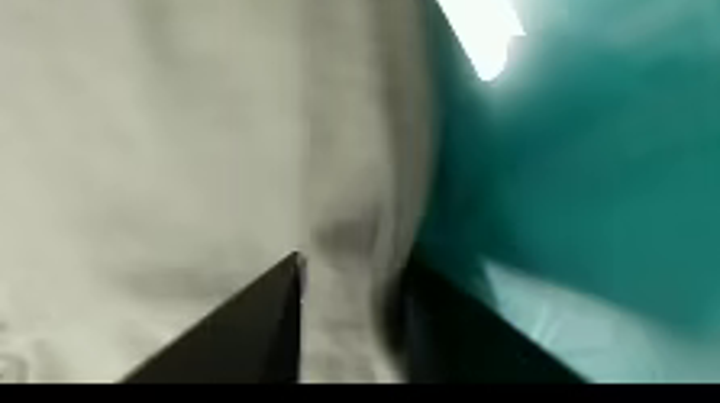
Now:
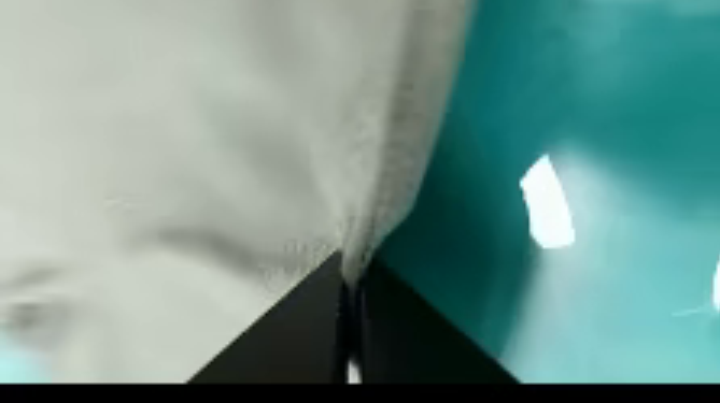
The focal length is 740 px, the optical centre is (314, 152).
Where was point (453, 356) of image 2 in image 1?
on the gripper
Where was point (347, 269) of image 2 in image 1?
on the gripper
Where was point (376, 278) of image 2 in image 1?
on the gripper
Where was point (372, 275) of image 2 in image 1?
on the gripper
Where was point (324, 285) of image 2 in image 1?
on the gripper
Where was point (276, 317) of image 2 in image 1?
on the gripper
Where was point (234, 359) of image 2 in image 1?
on the gripper
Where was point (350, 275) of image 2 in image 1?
on the gripper
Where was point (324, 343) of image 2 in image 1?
on the gripper
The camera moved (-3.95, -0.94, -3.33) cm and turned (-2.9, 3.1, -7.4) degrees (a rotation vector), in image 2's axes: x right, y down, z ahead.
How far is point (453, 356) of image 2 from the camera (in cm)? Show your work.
Same point in image 1: it moves with the camera, so can't triangulate
Depth by eye ≈ 11.2 cm
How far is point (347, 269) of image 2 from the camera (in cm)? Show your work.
Same point in image 1: it moves with the camera, so can't triangulate
Depth by eye ≈ 15.6 cm
